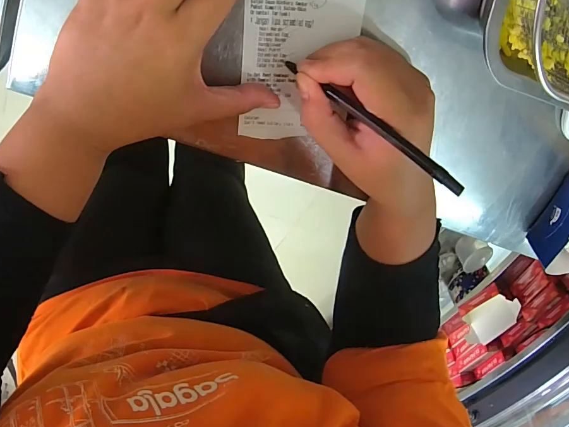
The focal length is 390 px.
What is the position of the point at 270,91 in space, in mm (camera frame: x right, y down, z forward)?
(-8, -80, 249)

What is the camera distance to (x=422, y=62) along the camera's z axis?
0.264m

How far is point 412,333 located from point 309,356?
0.411 ft

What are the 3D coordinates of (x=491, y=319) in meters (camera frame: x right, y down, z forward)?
(0.866, 0.448, 1.381)

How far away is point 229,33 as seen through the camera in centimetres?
22.3

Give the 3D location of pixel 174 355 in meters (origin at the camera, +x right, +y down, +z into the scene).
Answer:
(-0.085, 0.121, 0.300)

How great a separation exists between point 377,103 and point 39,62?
0.682 feet

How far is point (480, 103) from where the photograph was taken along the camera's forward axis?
0.301m

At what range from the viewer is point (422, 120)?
0.215m

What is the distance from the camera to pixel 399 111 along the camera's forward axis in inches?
8.11

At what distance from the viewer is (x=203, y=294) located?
46.3 centimetres

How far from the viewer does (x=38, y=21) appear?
181 mm

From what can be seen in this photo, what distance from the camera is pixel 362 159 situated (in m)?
0.244

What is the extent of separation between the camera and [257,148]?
0.949ft
